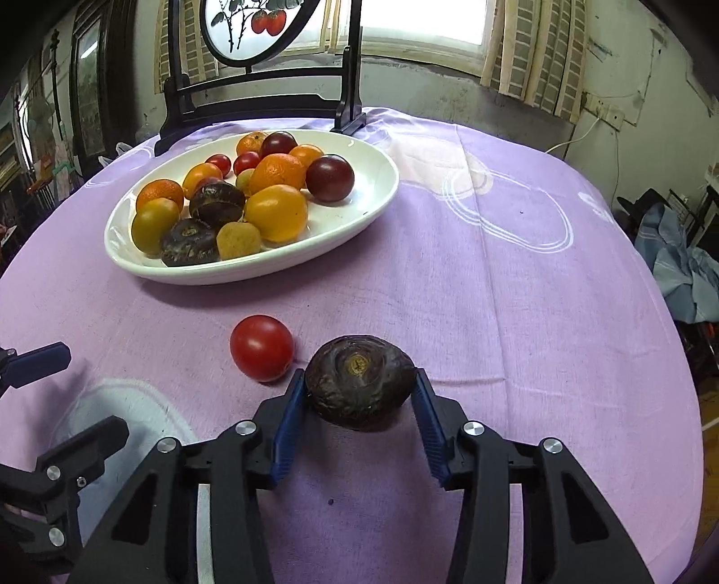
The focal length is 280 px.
By true physical size, the smaller of the red tomato near (260, 343) and the dark fruit near (358, 378) is the red tomato.
Pushing the plate near (373, 191) to the red tomato near (260, 343) moves it, in depth from the camera, closer
the plate near (373, 191) is the destination; in depth from the camera, the dark fruit near (358, 378) goes farther
Pushing the dark fruit near (358, 378) to the cloth near (498, 268) moves it, in depth from the camera, farther
the way the cloth near (498, 268) has to move sideways to be horizontally centred in the shot: left.
For the cloth near (498, 268) to get to the orange fruit near (275, 169), it must be dragged across the image to the left.
